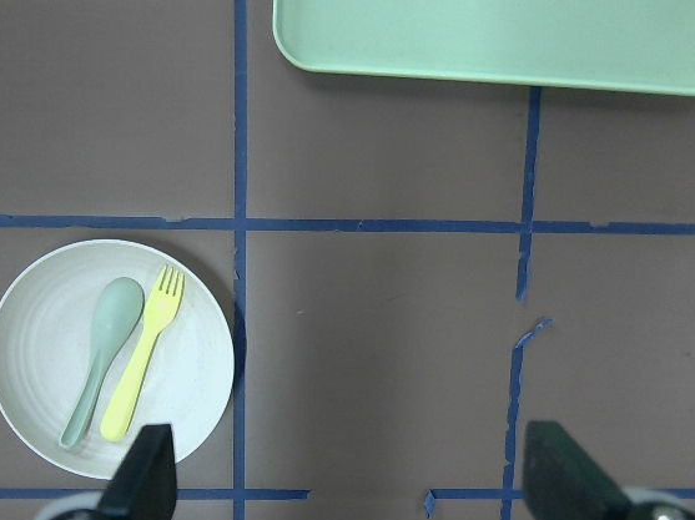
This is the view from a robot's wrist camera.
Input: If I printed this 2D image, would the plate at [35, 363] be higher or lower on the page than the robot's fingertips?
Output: higher
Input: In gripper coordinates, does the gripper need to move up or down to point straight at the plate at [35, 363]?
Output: down
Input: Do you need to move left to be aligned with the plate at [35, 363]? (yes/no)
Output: yes
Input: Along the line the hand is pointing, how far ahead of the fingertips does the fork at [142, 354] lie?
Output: 31.2 cm
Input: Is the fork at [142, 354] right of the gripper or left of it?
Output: left
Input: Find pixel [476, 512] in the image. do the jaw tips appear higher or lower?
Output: higher
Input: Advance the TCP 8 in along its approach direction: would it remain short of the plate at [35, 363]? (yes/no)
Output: yes
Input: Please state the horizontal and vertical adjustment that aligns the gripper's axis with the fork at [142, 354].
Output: left by 15.4 cm, down by 7.5 cm
